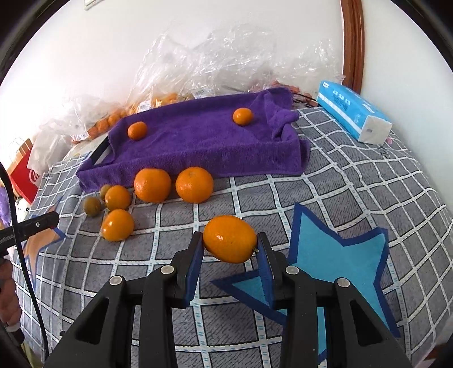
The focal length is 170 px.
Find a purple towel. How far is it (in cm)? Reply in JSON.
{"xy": [195, 132], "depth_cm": 28.1}
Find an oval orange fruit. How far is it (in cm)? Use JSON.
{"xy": [151, 183], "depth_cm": 17.0}
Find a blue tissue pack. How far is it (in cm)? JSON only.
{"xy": [361, 118], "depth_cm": 20.0}
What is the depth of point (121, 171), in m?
0.194
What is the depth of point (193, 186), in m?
0.168
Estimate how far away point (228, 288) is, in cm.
11.5
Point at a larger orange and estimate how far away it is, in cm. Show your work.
Location: (228, 237)
Opposite edges: (204, 228), (253, 250)
Apparent size = √((253 - 204)² + (250 - 228)²) = 54 px
Physical size ≈ 3.4 cm
Distance = focal length · physical size / apparent size = 170 · 3.4 / 54 = 10.7 cm
